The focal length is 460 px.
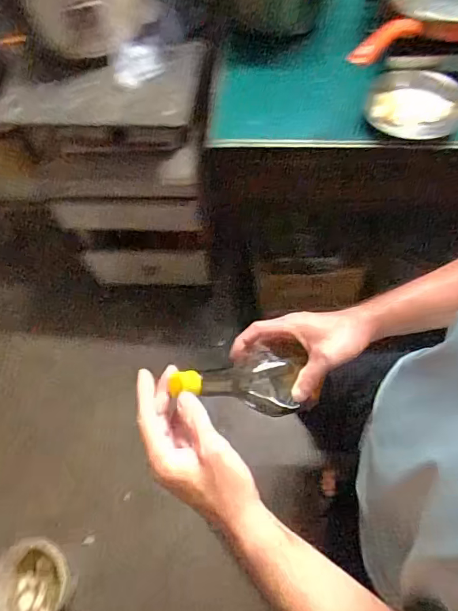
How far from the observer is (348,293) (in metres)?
1.43

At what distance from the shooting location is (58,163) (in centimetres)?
128.7

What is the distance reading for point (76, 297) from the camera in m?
1.63

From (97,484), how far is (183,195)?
0.98 m

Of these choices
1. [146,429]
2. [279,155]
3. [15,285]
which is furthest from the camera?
[15,285]

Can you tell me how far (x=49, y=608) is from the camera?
4.476 feet

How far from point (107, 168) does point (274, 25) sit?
560 millimetres

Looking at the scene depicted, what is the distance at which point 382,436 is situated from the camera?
465mm

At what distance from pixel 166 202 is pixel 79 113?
1.099ft

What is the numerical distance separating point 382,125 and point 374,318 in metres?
0.60

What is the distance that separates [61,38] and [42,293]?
2.806 ft

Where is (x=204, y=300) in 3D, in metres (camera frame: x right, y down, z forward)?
(-0.091, -0.020, 1.662)

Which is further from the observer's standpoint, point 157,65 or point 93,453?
point 93,453

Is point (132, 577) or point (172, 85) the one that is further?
point (132, 577)

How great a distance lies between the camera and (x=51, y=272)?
1583 mm

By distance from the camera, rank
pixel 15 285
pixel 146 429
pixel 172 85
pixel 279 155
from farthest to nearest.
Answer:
pixel 15 285 > pixel 172 85 > pixel 279 155 > pixel 146 429

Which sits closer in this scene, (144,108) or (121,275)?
(144,108)

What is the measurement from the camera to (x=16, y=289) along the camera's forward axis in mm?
1672

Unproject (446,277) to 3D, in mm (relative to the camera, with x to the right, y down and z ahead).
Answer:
(243, -31, 511)

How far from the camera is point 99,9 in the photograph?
100.0 cm

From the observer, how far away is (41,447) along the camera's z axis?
1.51m

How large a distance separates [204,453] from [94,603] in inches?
52.82

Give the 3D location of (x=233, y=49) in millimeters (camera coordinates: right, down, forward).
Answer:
(12, -668, 1179)
